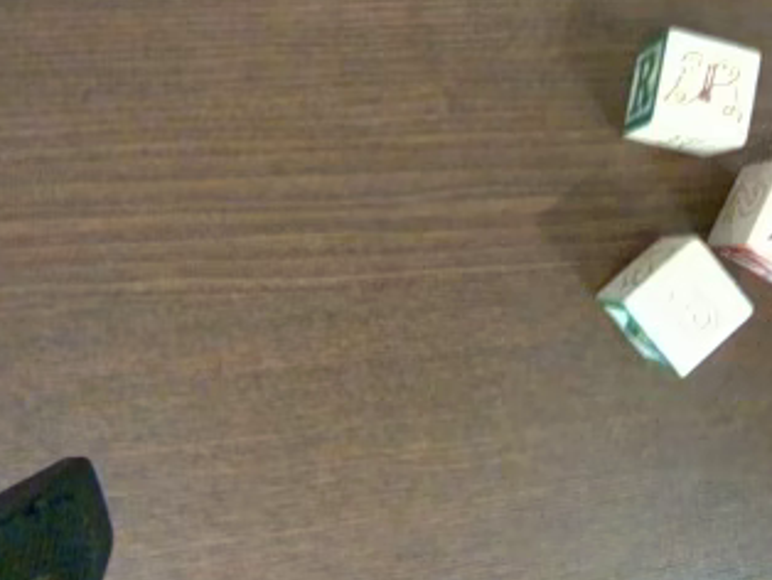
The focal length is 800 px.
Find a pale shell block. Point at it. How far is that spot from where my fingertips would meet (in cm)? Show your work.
Where the fingertips would meet: at (496, 499), depth ≈ 9.5 cm
Pale shell block: at (694, 70), depth ≈ 24.1 cm
Ahead = object depth − fingertip depth = 24.1 − 9.5 = 14.6 cm
Right of the fingertips ≈ 5.8 cm
Down from the fingertips ≈ -7.8 cm
Total distance = √(ahead² + right² + down²) = √(14.6² + 5.8² + (-7.8)²) = 17.5 cm
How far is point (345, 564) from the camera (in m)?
0.25
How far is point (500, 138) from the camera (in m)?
0.26
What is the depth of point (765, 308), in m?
0.27
